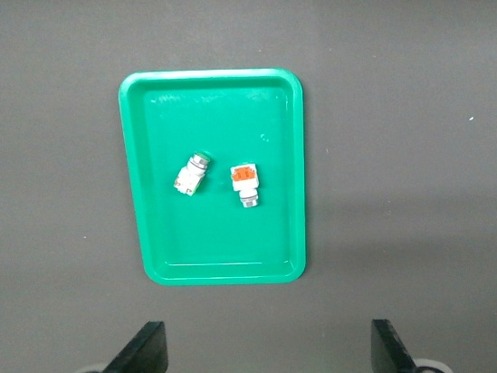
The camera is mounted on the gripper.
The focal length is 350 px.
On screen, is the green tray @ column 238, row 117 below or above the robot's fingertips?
Above.
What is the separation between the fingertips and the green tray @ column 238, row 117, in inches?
16.9 inches.
